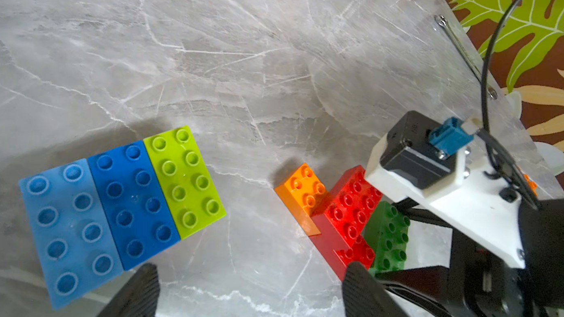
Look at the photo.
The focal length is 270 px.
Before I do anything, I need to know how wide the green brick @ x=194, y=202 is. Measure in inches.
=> 1.2
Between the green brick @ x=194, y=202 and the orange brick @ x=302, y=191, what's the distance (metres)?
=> 0.100
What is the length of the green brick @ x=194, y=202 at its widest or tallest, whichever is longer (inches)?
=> 2.5
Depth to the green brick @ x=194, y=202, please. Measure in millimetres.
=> 172
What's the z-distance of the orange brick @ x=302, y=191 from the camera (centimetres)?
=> 23.2
